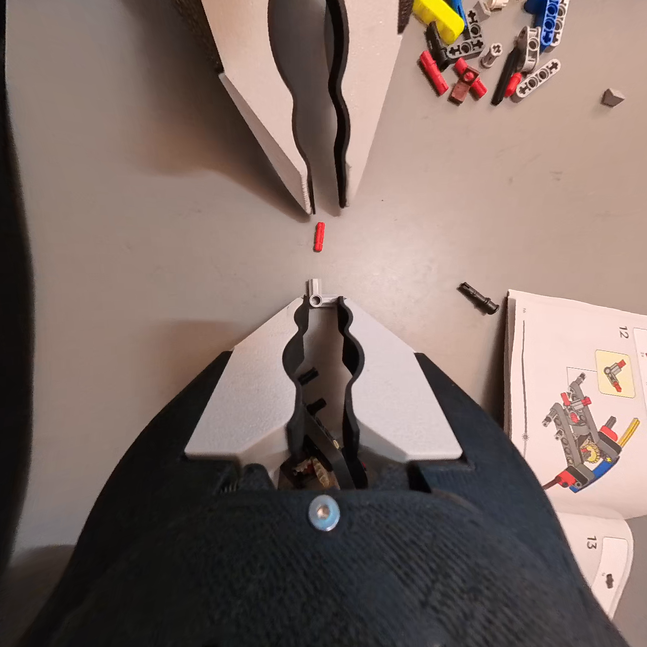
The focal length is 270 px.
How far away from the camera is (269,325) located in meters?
0.11

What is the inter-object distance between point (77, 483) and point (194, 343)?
0.10m

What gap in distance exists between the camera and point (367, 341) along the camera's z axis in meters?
0.10

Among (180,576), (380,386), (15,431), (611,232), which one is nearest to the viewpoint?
(180,576)

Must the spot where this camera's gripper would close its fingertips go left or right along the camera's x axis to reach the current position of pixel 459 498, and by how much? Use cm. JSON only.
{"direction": "right", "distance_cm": 2.8}

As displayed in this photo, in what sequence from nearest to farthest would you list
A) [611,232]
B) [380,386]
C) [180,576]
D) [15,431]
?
[180,576]
[380,386]
[15,431]
[611,232]

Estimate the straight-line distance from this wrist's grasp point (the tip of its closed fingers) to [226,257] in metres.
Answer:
0.06

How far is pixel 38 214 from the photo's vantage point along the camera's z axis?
14.3 centimetres

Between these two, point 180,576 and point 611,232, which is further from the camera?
point 611,232

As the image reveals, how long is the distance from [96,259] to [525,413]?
0.810ft

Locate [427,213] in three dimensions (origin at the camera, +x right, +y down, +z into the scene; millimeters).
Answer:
(61, -65, 159)

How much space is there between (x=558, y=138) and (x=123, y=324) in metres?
0.27

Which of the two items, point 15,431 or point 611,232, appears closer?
point 15,431

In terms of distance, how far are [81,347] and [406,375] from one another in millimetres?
169

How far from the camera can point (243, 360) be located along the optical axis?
0.09m

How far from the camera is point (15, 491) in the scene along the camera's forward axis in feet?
0.48

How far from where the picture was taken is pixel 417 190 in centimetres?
15.8

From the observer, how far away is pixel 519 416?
147mm

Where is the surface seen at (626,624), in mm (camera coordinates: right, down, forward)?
(197, 196, 176)

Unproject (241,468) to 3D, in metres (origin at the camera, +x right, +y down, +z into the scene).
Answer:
(-0.019, 0.034, 0.063)

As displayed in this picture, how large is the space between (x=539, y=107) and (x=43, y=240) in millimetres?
290

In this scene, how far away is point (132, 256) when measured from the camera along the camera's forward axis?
0.15 m

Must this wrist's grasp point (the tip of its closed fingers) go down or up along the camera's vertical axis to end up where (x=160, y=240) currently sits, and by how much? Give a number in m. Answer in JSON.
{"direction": "up", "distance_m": 0.031}

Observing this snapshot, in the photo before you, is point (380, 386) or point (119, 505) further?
point (380, 386)

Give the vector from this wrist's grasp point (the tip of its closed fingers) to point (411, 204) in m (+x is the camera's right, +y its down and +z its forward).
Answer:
(0.051, -0.055, 0.005)

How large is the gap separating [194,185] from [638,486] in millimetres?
297

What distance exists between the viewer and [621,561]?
0.550 feet
